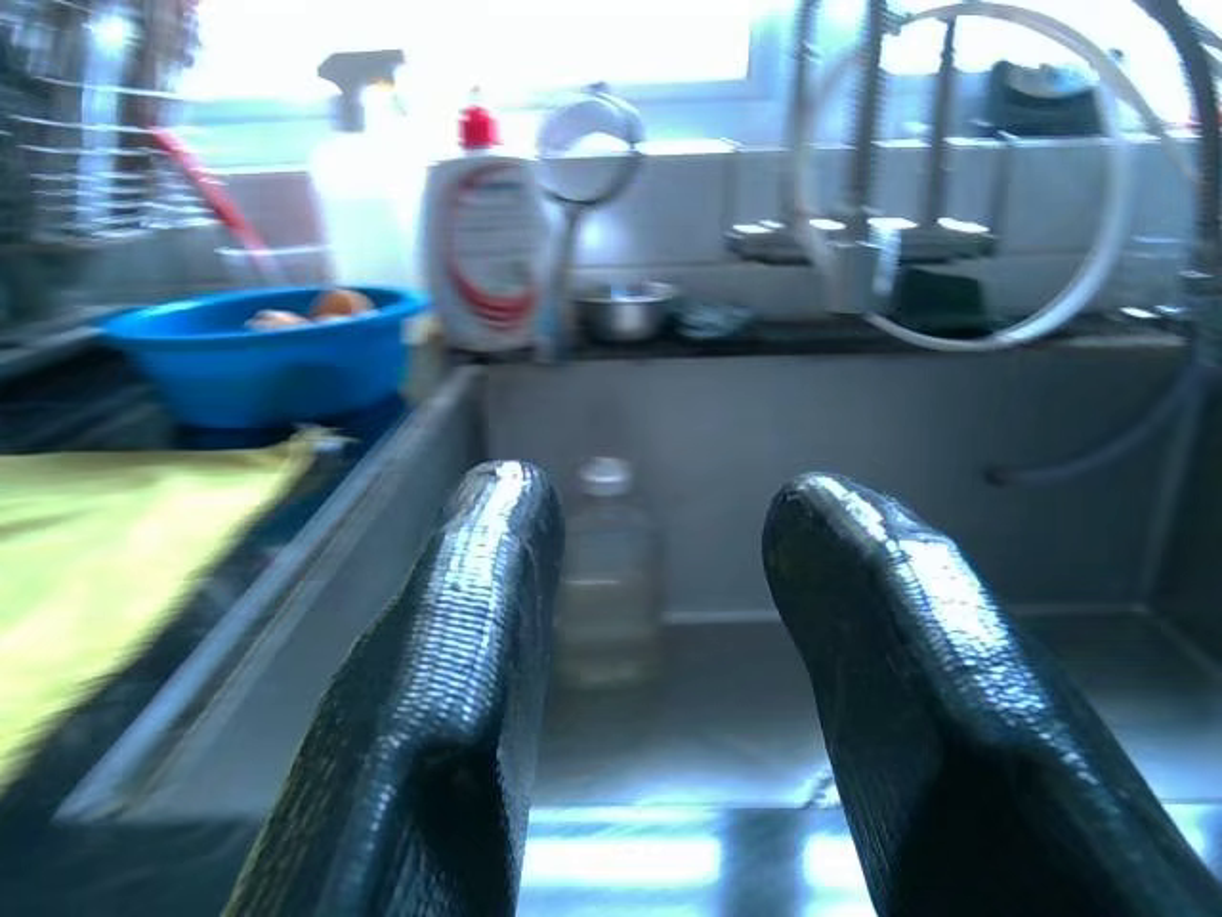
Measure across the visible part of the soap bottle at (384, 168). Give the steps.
Actual size ≈ 8.0 cm
Edge pixels: (311, 167), (424, 170)
Size in pixels = √((424 − 311)² + (170 − 167)²) = 113 px
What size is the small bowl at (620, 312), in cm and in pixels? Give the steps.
Actual size ≈ 6.6 cm
Edge pixels: (580, 316), (672, 308)
Size in pixels = √((672 − 580)² + (316 − 308)²) = 92 px
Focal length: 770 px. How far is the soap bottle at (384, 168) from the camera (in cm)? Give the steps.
Depth = focal length × actual size ÷ size in pixels = 770 × 8.0 ÷ 113 = 54.5 cm
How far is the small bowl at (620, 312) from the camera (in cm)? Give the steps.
Depth = focal length × actual size ÷ size in pixels = 770 × 6.6 ÷ 92 = 55.2 cm
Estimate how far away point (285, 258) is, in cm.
55.6
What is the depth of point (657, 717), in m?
0.532
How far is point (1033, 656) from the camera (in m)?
0.060
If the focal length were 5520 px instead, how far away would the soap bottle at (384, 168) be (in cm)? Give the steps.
Depth = focal length × actual size ÷ size in pixels = 5520 × 8.0 ÷ 113 = 390.8 cm
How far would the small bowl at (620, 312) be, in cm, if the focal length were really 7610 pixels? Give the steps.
Depth = focal length × actual size ÷ size in pixels = 7610 × 6.6 ÷ 92 = 545.9 cm
